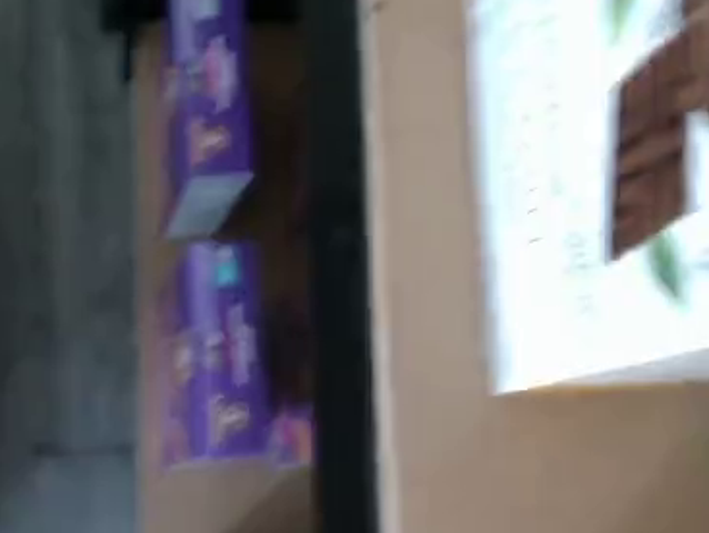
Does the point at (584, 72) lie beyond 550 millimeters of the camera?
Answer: No
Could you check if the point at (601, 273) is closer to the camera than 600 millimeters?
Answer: Yes
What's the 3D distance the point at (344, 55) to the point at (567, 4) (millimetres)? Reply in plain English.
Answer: The 3D distance between the point at (344, 55) and the point at (567, 4) comes to 94 millimeters.
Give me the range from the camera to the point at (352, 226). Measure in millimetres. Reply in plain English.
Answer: The point at (352, 226) is at a depth of 333 millimeters.
